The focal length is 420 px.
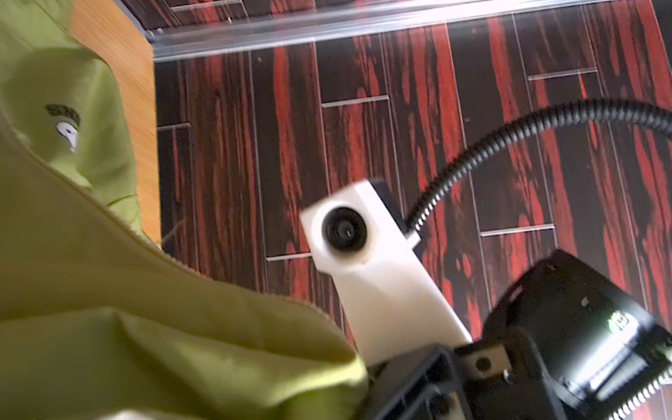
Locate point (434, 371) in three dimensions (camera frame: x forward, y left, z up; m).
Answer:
(0.157, -0.037, -0.057)

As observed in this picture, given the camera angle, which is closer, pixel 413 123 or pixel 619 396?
pixel 619 396

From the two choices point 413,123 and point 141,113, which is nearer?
point 141,113

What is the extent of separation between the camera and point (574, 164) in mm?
668

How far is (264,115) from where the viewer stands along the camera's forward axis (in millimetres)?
698

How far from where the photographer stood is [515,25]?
0.711m

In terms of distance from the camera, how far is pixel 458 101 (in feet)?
2.271

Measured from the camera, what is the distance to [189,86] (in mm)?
710

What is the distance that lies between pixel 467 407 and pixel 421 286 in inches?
1.81

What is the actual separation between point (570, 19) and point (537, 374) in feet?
2.369

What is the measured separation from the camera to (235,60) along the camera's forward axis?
0.715m

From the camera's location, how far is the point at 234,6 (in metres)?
0.660

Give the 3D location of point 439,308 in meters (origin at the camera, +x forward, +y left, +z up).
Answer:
(0.178, -0.044, -0.039)

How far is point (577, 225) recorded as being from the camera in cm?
65.3

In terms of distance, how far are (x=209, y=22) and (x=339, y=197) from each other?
24.48 inches

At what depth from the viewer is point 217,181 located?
0.682m

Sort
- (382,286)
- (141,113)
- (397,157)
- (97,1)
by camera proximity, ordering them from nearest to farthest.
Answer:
1. (382,286)
2. (97,1)
3. (141,113)
4. (397,157)

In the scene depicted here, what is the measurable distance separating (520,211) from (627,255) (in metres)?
0.166

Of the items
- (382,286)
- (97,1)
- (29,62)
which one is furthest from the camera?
(97,1)

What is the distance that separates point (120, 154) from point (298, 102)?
0.351 m

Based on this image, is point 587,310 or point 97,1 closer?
point 587,310

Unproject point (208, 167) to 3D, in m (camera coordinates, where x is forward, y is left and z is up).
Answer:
(0.686, 0.208, 0.063)

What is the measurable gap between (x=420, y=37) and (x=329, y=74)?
162mm
